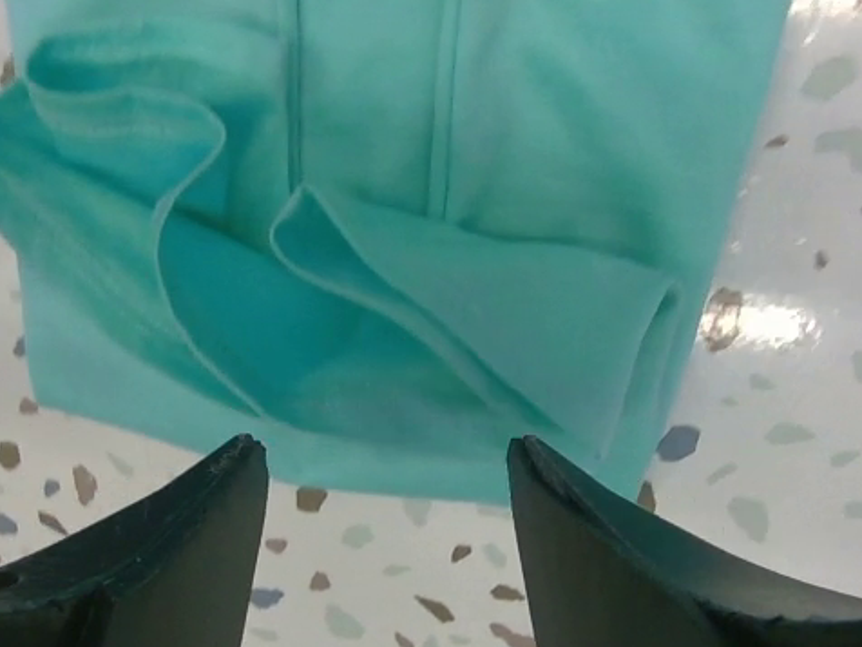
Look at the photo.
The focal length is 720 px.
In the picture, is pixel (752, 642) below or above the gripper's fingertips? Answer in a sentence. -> Pixel (752, 642) appears below the gripper's fingertips in the picture.
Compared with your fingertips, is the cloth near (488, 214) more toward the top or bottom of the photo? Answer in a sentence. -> The cloth near (488, 214) is nearer the top of the photo than the fingertips.
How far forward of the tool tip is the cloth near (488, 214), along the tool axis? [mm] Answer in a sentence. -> The cloth near (488, 214) lies ahead of the gripper tips, along the gripper axis, by 97 millimetres.
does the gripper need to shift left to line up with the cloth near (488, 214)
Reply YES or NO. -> NO
